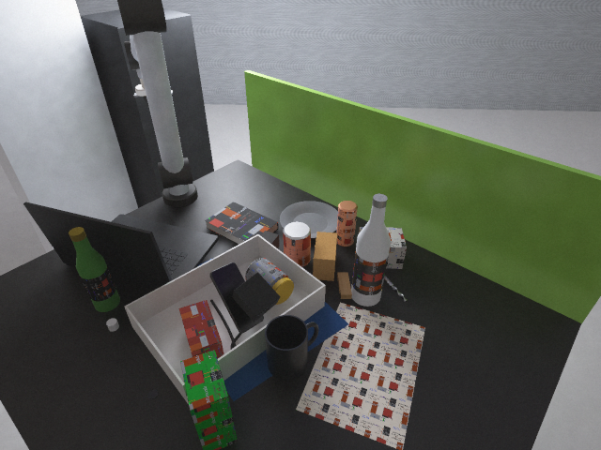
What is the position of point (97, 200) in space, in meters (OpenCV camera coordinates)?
(-1.032, -0.126, 2.043)

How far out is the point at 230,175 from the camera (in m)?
1.495

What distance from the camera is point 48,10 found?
1564 millimetres

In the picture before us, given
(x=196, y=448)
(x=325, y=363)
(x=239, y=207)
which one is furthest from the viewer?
(x=239, y=207)

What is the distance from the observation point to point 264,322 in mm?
959

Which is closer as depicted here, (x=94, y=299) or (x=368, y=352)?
(x=368, y=352)

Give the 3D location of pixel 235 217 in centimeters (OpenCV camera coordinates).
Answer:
(-20.2, -2.5, 124.7)

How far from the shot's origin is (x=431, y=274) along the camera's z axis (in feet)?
3.581

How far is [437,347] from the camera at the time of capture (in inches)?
35.77

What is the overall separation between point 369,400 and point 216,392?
0.328m

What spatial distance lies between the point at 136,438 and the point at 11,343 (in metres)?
0.407

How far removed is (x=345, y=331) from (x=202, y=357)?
367 millimetres

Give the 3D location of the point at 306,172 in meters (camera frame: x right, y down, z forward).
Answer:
(0.022, -0.195, 1.480)

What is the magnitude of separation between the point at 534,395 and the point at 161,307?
844mm

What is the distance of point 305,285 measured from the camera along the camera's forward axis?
1.020 meters

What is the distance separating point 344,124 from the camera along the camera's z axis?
1260 mm

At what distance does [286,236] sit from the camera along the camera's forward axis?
3.444 ft

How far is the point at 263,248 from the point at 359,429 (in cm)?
52.1

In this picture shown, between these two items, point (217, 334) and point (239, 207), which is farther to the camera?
point (239, 207)

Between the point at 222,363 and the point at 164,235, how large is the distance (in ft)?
1.718

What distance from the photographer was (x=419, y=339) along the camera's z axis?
92.4cm

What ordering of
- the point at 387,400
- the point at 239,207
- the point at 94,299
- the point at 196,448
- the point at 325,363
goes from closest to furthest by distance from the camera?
the point at 196,448 < the point at 387,400 < the point at 325,363 < the point at 94,299 < the point at 239,207

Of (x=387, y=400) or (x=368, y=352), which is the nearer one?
(x=387, y=400)
